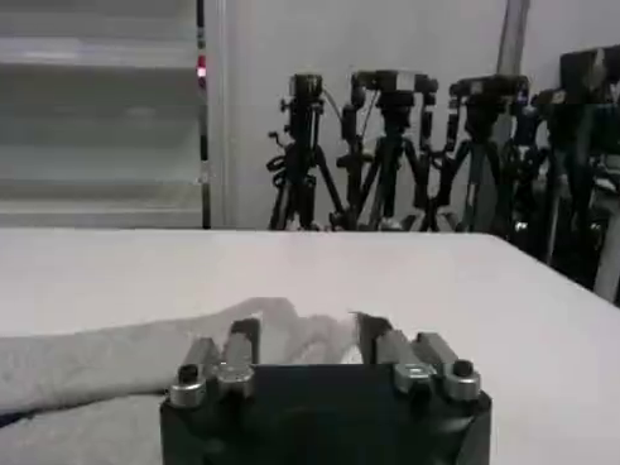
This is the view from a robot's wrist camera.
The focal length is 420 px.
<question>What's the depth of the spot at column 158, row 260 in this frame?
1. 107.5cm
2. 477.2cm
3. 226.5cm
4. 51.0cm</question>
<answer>4. 51.0cm</answer>
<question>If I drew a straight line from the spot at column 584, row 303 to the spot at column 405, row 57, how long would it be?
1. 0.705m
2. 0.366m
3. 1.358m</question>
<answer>3. 1.358m</answer>
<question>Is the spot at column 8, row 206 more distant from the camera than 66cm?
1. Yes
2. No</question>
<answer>1. Yes</answer>
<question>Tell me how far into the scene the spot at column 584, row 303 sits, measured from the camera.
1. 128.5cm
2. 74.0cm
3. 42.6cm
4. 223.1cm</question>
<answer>3. 42.6cm</answer>
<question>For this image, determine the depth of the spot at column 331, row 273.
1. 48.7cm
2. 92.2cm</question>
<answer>1. 48.7cm</answer>
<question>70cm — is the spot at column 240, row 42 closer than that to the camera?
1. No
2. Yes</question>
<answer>1. No</answer>
